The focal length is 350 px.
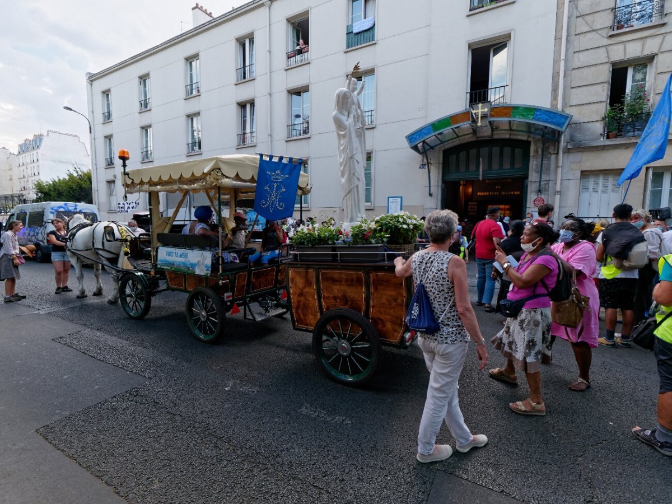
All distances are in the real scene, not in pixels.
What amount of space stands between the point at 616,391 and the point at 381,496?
2910 mm

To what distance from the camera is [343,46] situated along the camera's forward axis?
13.7 m

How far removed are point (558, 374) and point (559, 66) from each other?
32.5ft

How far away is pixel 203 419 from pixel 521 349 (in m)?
2.94

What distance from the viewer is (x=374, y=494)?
2.31m

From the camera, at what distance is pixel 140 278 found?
582 cm

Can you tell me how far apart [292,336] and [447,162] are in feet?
31.3

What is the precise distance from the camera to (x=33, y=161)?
58.0m

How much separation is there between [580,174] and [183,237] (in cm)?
1073

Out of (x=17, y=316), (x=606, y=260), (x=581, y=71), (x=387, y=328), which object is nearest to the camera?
(x=387, y=328)

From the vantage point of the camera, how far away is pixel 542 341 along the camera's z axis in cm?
315

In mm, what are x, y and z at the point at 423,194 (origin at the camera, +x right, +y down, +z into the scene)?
(3086, -2054, 12367)

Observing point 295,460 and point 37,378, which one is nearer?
point 295,460

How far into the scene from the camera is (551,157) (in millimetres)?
10398

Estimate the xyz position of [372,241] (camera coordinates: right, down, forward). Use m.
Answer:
(0.37, -0.11, 3.56)

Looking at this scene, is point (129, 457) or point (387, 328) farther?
point (387, 328)

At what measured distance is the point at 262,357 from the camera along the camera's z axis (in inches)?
179

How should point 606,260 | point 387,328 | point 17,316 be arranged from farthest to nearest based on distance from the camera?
1. point 17,316
2. point 606,260
3. point 387,328

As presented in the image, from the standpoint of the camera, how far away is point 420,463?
102 inches

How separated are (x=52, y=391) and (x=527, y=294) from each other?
4901 mm

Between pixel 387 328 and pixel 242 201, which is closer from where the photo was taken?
pixel 387 328

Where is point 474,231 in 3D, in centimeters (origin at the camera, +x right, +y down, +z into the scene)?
(299, -45, 753)

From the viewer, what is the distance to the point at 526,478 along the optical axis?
96.0 inches
